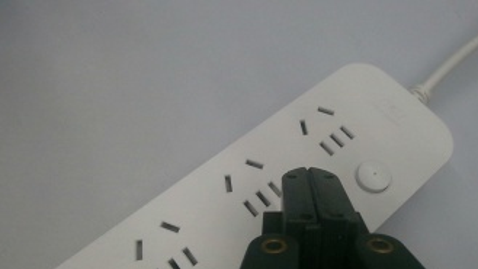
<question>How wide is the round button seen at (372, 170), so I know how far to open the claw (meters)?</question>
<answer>0.014 meters</answer>
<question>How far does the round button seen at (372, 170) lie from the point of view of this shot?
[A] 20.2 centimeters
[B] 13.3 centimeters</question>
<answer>[B]</answer>
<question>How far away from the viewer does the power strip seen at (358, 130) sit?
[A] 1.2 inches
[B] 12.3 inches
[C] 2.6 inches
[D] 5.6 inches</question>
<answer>[D]</answer>
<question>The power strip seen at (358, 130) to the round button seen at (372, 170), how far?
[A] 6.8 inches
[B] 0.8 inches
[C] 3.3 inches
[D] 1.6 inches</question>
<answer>[B]</answer>
